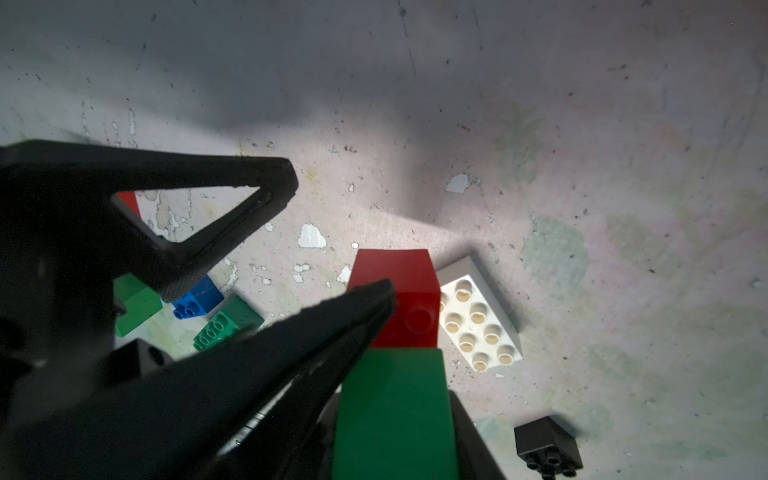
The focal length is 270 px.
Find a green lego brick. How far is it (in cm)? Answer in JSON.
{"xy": [385, 377], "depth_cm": 7.8}
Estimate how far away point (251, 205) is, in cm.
11.3
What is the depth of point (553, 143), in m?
0.124
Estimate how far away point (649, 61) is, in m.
0.103
